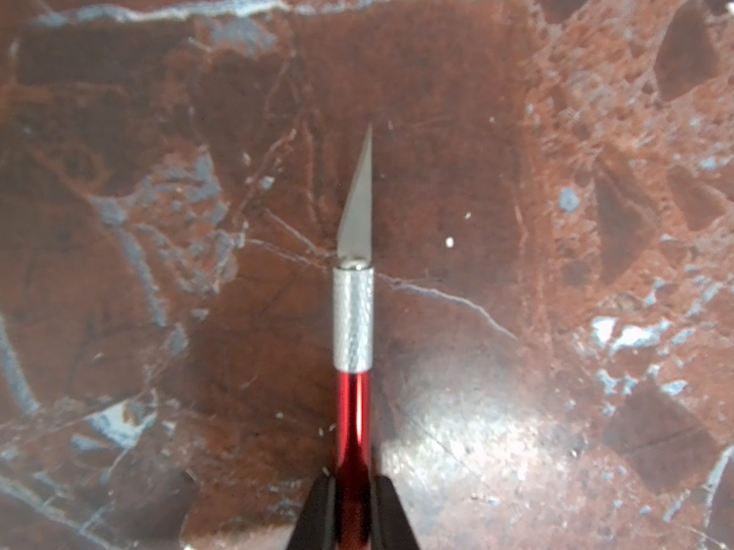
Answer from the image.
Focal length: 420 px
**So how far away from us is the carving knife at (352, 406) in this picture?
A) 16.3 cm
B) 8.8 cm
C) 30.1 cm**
B)

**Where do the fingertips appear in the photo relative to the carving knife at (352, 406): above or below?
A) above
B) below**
B)

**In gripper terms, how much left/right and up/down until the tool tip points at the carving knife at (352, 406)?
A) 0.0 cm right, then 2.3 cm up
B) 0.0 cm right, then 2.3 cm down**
A)

